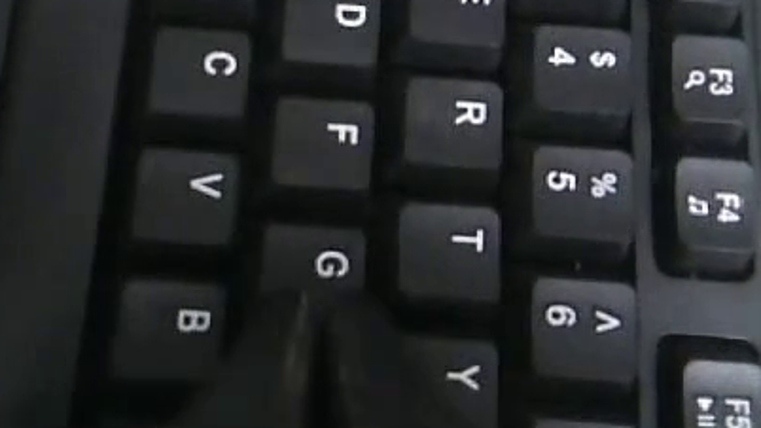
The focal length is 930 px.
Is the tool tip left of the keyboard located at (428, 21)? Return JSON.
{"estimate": true}

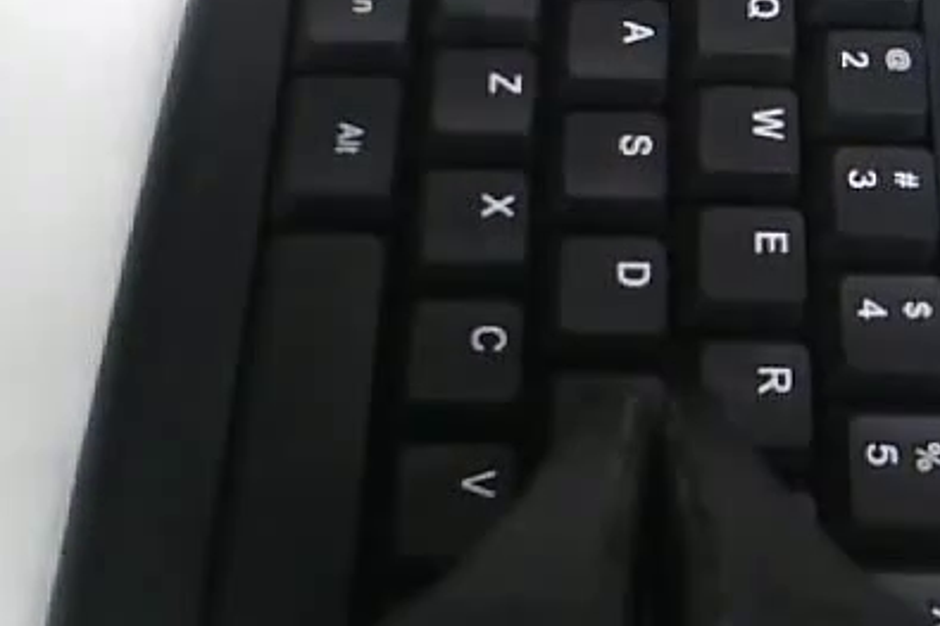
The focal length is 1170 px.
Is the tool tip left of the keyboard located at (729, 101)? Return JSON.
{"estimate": true}

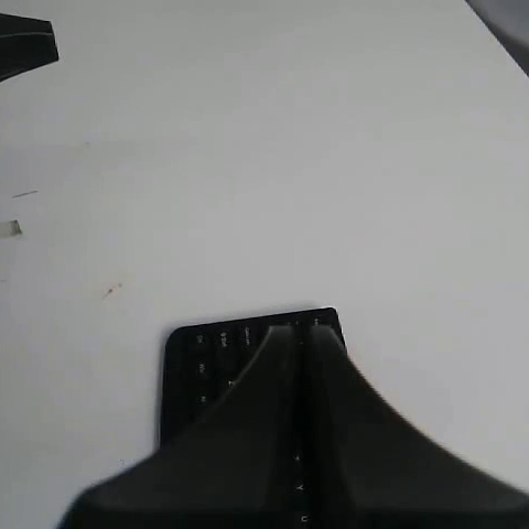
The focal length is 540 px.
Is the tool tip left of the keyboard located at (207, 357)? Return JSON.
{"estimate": false}

